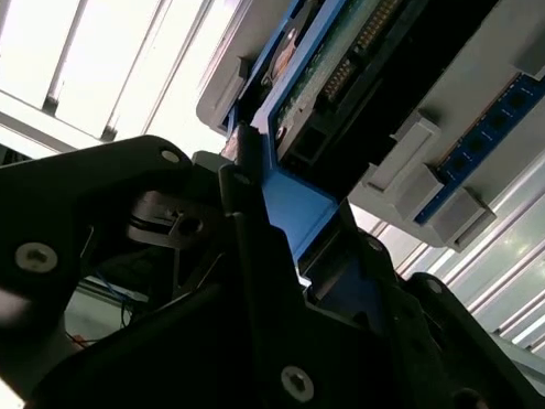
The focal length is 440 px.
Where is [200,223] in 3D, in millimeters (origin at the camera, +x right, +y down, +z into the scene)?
(-18, 5, 110)

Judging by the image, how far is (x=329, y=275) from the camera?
126 mm

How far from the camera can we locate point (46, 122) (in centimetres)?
27.3

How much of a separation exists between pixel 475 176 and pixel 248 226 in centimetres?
24.8

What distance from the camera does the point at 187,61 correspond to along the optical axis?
0.26 m

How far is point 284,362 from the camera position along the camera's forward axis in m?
0.07

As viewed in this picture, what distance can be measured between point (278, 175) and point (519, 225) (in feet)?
0.89

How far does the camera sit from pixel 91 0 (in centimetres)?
23.7

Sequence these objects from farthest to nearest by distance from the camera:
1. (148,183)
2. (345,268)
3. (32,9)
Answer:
(32,9) → (345,268) → (148,183)

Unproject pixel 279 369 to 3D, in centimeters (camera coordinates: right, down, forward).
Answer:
(0.1, 2.4, 6.4)

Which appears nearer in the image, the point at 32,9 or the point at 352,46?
the point at 352,46

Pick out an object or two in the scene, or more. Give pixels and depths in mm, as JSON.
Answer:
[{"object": "disk", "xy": [385, 30], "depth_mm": 109}]

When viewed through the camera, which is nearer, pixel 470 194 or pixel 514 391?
pixel 514 391

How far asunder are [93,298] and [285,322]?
1.30 metres

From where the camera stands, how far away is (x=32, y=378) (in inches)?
2.36

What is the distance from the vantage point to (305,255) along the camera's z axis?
0.448 ft

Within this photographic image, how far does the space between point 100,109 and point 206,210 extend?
0.644 feet

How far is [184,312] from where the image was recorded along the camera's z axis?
0.07 m
